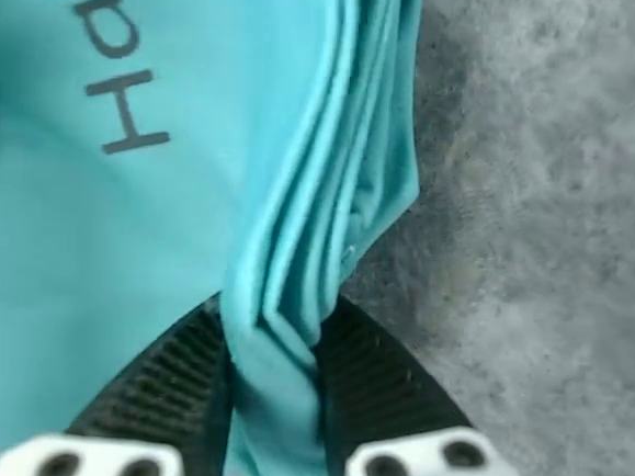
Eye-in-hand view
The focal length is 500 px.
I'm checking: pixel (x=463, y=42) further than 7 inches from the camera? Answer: No.
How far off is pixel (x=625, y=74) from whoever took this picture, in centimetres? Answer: Approx. 12.7 centimetres.
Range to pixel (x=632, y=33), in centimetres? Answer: Approx. 12.4 centimetres.
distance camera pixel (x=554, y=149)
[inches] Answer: Approx. 5.3 inches.
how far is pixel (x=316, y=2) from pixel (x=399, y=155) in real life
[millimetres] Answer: Approx. 39 millimetres.
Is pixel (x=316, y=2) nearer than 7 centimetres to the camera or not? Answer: No.
